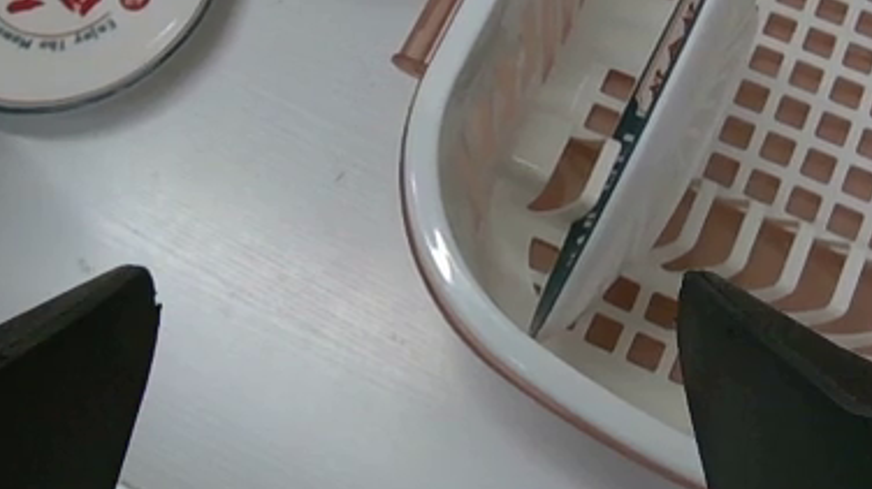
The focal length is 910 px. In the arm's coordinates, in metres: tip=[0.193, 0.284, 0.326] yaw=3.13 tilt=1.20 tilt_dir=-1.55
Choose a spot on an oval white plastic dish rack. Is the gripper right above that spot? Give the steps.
Oval white plastic dish rack: at (485, 147)
Going straight down, the gripper lands at: (490, 419)
Gap right in the image ≈ 0.004 m
Gap up in the image ≈ 0.105 m
Image right, in the arm's axes = (cos(yaw), sin(yaw)) = (cos(3.13), sin(3.13)) = (-1.000, 0.012)
Image up, in the arm's axes = (-sin(yaw), cos(yaw)) = (-0.012, -1.000)
Move = gap right × image right + gap up × image up = 0.004 × (-1.000, 0.012) + 0.105 × (-0.012, -1.000) = (-0.005, -0.105) m
Target = tip + move = (0.193, 0.284) + (-0.005, -0.105) = (0.188, 0.179) m
Length of the move = √((-0.005)² + (-0.105)²) = 0.105 m
Lined up (within 0.02 m)? 0.105 ≥ 0.02, so no
